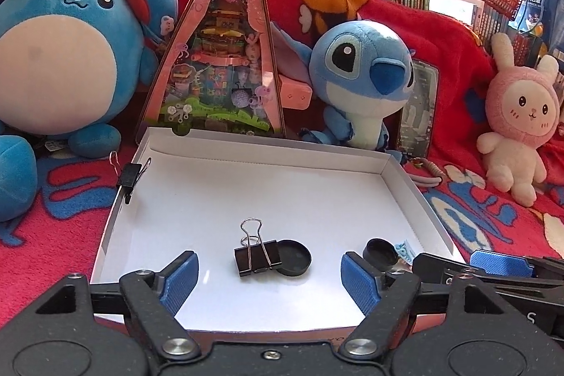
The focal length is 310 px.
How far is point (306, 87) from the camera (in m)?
0.368
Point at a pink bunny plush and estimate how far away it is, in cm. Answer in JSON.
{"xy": [522, 100], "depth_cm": 40.8}
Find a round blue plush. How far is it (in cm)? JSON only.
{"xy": [13, 192], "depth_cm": 19.2}
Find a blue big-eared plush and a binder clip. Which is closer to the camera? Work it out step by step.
Blue big-eared plush: at (59, 17), depth ~ 21.0 cm
Binder clip: at (256, 257), depth ~ 23.1 cm
Depths: 21.0 < 23.1
Answer: blue big-eared plush
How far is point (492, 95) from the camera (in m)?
0.458
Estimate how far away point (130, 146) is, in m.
0.336
